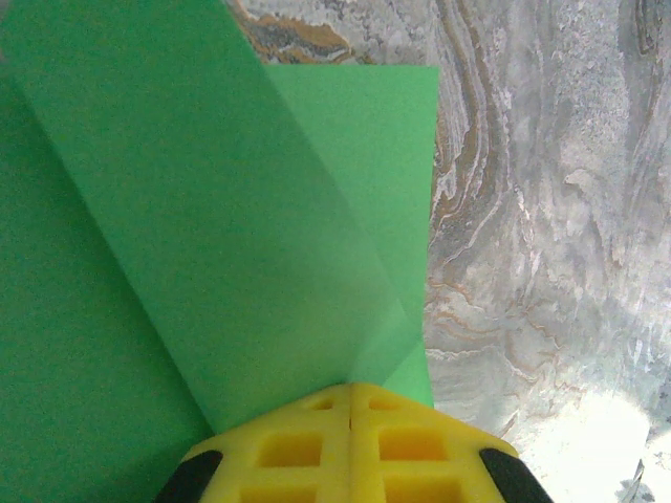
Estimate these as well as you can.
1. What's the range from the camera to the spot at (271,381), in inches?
Close to 3.0 inches.
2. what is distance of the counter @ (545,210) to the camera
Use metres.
Its depth is about 0.144 metres.
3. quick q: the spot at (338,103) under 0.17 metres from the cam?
yes
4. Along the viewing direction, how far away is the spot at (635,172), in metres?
0.209 metres or so.
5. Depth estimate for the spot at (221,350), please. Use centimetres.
Maybe 6.8 centimetres.
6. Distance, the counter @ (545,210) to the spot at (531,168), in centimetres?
Just about 2.2 centimetres.
